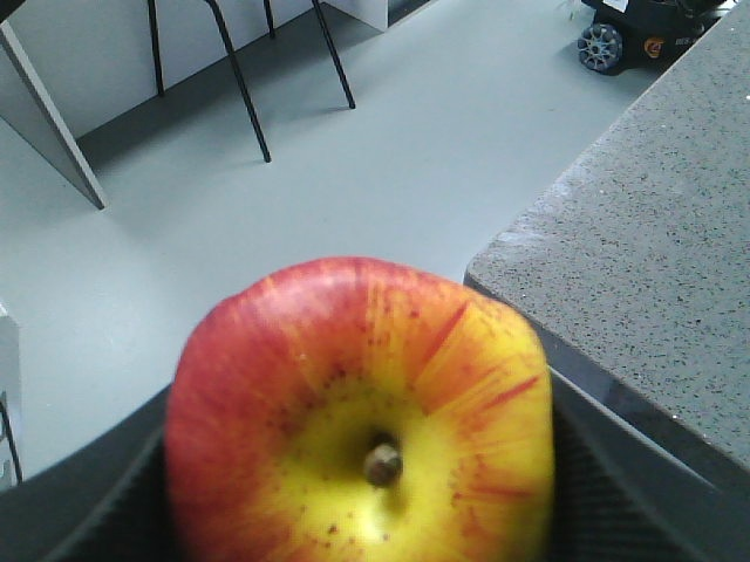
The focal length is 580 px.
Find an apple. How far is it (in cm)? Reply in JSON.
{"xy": [360, 406], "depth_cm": 8.6}
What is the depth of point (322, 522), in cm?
8.2
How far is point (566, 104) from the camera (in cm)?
186.6
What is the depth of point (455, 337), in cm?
8.8
